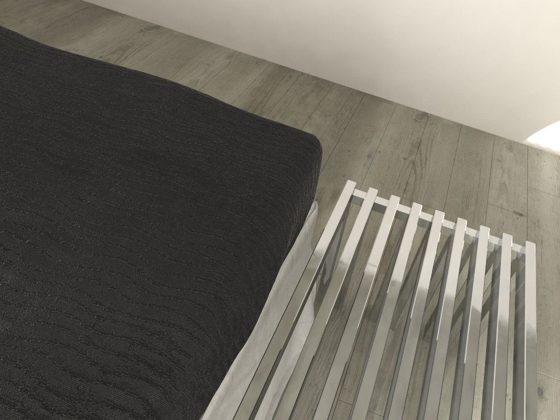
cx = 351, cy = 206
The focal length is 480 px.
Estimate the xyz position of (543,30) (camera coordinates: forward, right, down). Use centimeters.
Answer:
(246, 99, -91)

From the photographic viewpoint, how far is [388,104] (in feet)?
9.56

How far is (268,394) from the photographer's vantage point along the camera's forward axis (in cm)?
130

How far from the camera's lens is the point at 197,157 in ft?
3.45

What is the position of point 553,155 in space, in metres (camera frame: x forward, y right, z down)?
(2.86, 1.21, -0.30)

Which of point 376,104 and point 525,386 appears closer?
point 525,386

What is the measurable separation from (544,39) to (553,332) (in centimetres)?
150

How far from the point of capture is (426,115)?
2.91 metres

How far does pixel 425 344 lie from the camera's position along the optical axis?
5.71 ft

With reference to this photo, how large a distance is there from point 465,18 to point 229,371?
7.25 ft

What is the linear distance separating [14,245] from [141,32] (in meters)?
2.55

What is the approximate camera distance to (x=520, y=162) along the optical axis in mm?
2731

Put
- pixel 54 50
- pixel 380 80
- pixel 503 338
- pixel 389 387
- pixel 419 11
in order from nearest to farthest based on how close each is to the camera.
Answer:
1. pixel 503 338
2. pixel 54 50
3. pixel 389 387
4. pixel 419 11
5. pixel 380 80

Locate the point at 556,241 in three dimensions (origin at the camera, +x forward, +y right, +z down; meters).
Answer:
(2.29, 0.98, 0.17)

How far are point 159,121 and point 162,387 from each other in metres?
0.64

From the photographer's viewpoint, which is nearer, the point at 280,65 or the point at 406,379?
the point at 406,379

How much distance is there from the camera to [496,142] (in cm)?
284

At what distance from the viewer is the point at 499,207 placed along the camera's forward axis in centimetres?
240

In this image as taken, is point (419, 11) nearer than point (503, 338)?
No

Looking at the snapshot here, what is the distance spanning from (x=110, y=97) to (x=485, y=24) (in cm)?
200

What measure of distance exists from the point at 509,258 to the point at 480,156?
145 centimetres

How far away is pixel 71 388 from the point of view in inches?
25.9

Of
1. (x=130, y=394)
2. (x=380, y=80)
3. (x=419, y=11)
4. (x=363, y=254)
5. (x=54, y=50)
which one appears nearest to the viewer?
(x=130, y=394)
